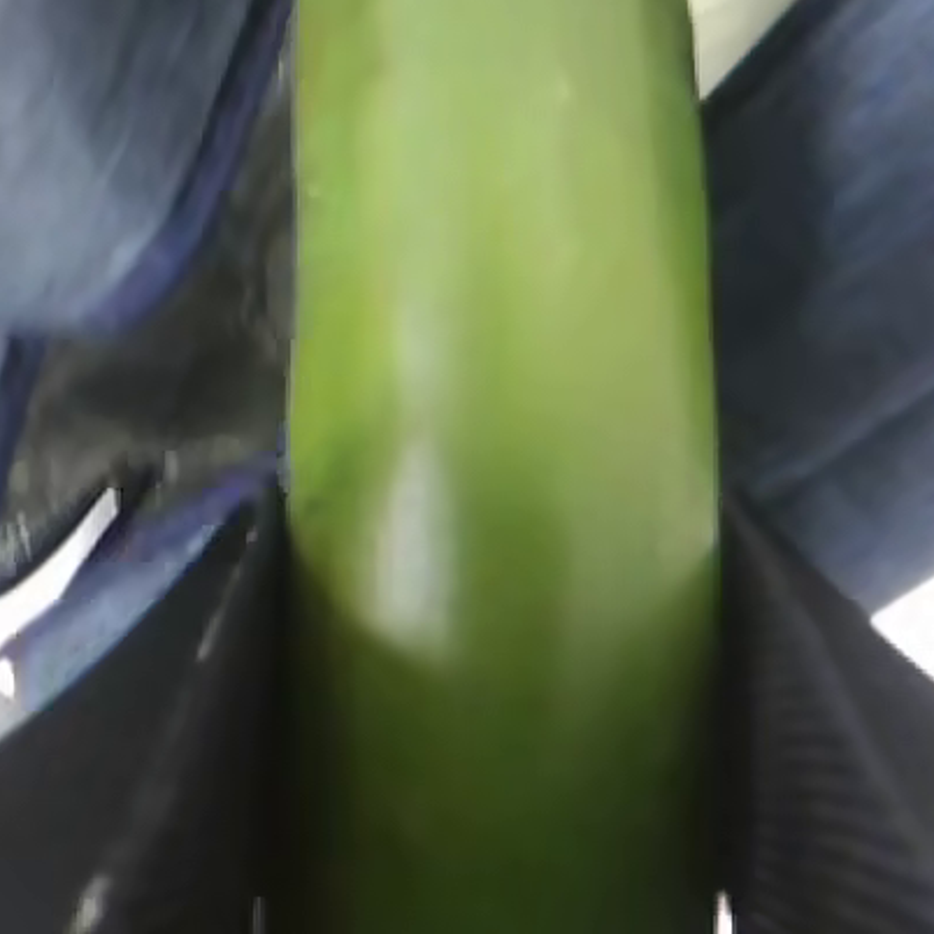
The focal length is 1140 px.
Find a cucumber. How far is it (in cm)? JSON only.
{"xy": [500, 403], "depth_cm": 9.0}
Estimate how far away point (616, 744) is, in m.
0.090
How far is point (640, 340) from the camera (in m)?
0.093
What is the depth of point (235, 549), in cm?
10.3
